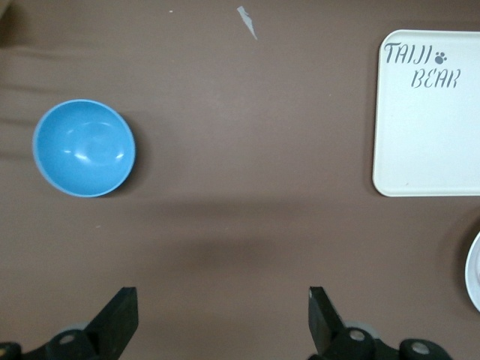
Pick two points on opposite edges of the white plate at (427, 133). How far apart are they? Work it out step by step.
Real span ≈ 26.4 cm
Edges: (426, 31), (426, 195)
Span in the image = 195 − 31 = 164 px
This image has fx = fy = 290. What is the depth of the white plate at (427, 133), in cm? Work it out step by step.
Depth = focal length × real span ÷ span in the image = 290 × 26.4 ÷ 164 = 46.7 cm
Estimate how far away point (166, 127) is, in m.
0.449
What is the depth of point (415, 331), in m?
0.522
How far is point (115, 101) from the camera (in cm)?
44.0
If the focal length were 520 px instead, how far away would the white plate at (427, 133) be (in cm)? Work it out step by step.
Depth = focal length × real span ÷ span in the image = 520 × 26.4 ÷ 164 = 83.7 cm
